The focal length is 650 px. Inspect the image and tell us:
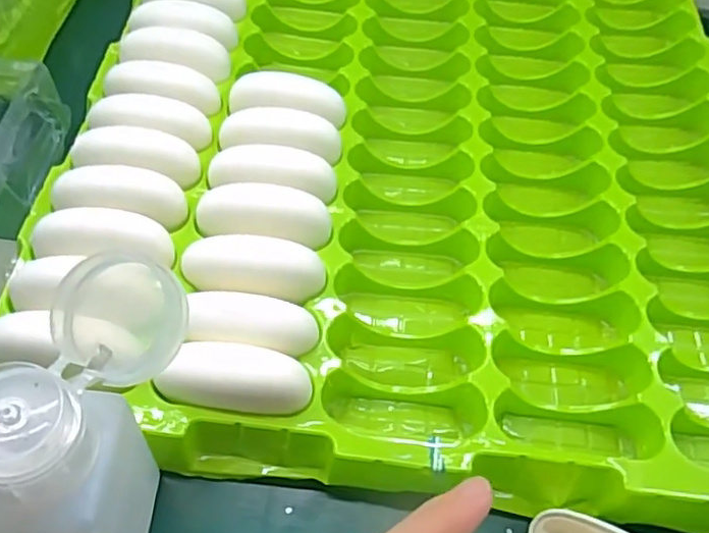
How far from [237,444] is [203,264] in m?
0.089

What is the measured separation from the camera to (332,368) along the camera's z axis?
286 mm

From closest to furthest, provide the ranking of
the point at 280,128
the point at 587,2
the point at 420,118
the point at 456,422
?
the point at 456,422 < the point at 280,128 < the point at 420,118 < the point at 587,2

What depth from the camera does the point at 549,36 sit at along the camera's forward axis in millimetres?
471

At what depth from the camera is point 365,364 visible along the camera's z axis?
1.019 ft

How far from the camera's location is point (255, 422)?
0.268m

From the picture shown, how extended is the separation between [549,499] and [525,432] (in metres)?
0.038

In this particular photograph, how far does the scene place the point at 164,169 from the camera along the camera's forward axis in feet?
1.114

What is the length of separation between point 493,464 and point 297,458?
82mm

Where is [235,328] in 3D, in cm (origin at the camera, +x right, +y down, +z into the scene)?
(-5.2, 2.7, 27.9)

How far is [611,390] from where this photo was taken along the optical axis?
1.057 ft

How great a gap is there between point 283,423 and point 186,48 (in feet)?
0.821

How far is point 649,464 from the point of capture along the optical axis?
0.891 feet

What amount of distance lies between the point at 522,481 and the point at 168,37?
1.056 feet

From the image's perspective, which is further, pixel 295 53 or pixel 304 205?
pixel 295 53

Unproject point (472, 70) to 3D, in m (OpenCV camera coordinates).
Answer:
(0.073, -0.123, 0.435)

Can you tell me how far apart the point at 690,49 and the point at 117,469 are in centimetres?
44.9

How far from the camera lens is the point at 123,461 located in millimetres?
209

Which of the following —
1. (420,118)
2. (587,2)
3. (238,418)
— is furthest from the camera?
(587,2)

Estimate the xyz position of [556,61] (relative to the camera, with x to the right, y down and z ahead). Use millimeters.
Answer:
(131, -133, 455)

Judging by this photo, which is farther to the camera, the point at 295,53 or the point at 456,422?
the point at 295,53

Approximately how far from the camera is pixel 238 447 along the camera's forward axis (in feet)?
0.889
